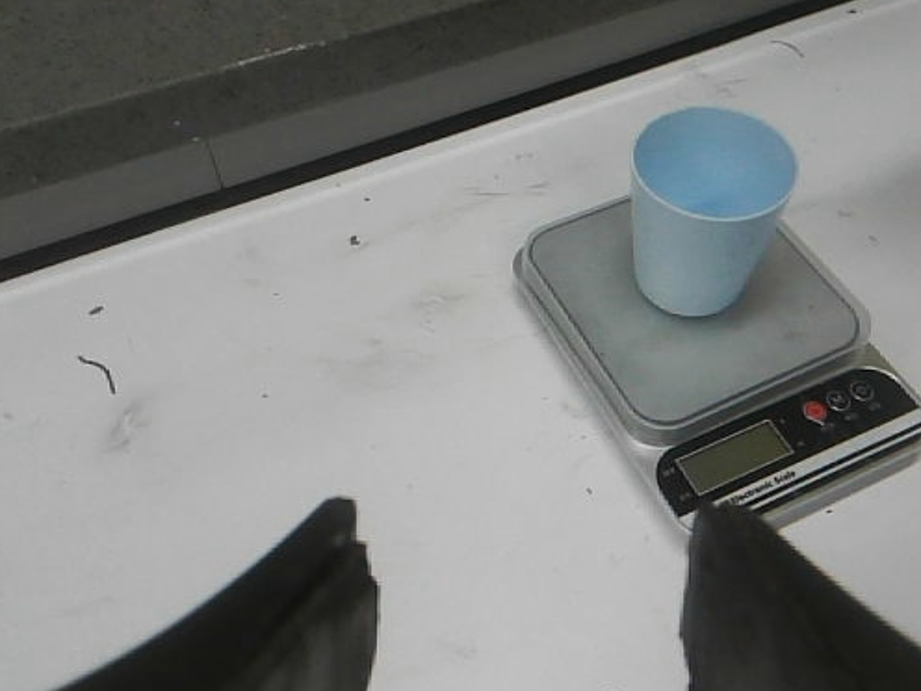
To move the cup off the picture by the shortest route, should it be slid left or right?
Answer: right
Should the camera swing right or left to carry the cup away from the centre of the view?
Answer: left
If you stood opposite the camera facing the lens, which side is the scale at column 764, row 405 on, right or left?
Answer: left
